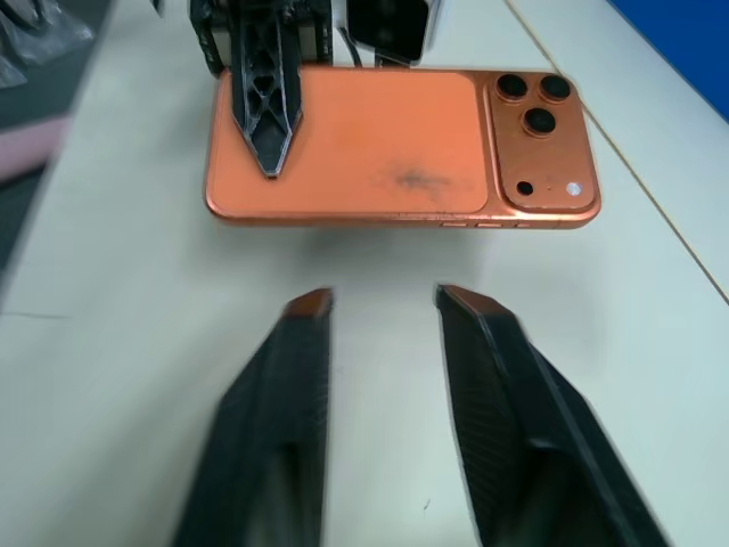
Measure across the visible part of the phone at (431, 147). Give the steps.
Actual span ≈ 13.9 cm
Edges: (210, 144), (590, 150)
Apparent span = sqrt((590 - 210)^2 + (150 - 144)^2) = 380 px
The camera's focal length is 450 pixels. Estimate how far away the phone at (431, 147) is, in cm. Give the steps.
Distance from the camera = focal length * actual span / apparent span = 450 * 13.9 / 380 = 16.5 cm
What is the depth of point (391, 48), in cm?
20.2
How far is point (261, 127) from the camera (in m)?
0.15
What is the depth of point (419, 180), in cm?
15.5
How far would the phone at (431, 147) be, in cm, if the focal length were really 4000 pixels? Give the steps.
Distance from the camera = focal length * actual span / apparent span = 4000 * 13.9 / 380 = 146.3 cm
